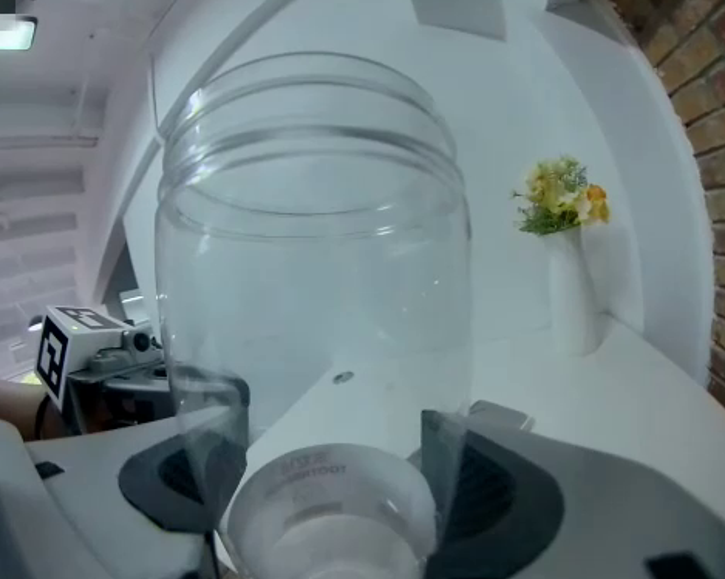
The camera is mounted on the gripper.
### Depth comparison between the spot at pixel (529,220) and the spot at pixel (132,334): which is farther?
spot at pixel (529,220)

### Answer this for the image: the spot at pixel (521,156) closer to the camera than the spot at pixel (532,179)? Return a boolean.
False

### Work out how far the spot at pixel (506,343) is from the camera's viewpoint. [meters] Number only.
0.52

### depth from camera for the spot at pixel (493,105)
[meters] Number only.
0.43

### Estimate the camera's range to the spot at pixel (147,136). [meters] Number only.
0.89

### Please determine how far apart the spot at pixel (506,343) and the spot at pixel (132,334) are. [meters] Number only.
0.68

### Please compute the straight-line distance between the spot at pixel (532,179) and the spot at pixel (493,105). [meters] Number only.
0.26

### The spot at pixel (147,136) and the spot at pixel (529,220): distance in meters? Number only.
1.83

